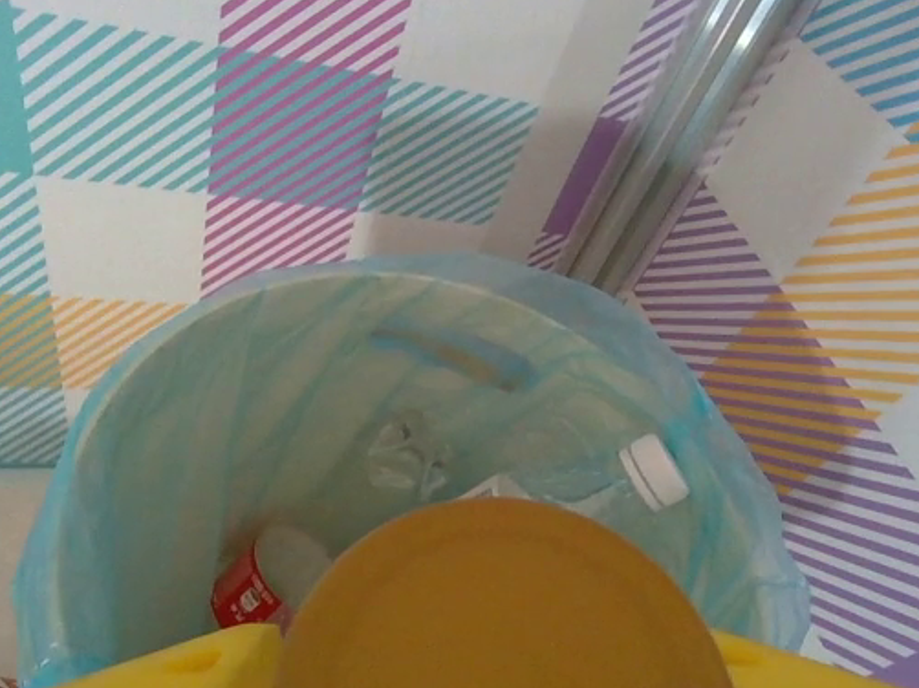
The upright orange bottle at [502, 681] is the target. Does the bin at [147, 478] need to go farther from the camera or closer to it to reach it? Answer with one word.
Closer.
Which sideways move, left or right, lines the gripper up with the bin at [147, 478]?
Left.
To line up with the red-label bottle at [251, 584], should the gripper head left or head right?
Left.
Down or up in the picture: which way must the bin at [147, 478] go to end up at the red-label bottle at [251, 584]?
Down.
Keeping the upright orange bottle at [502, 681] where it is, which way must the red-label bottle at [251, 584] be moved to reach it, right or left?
Right.
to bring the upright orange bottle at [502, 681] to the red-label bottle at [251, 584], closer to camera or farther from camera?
Farther.
